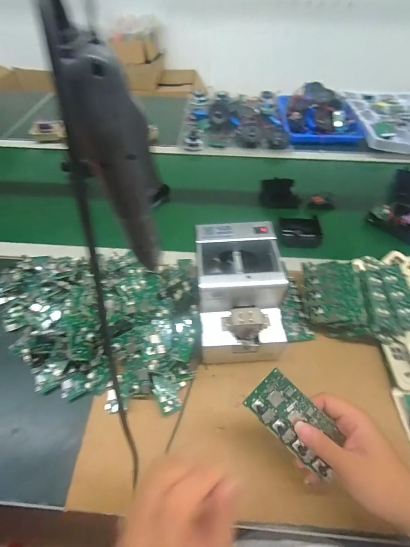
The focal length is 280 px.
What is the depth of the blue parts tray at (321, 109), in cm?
96.4
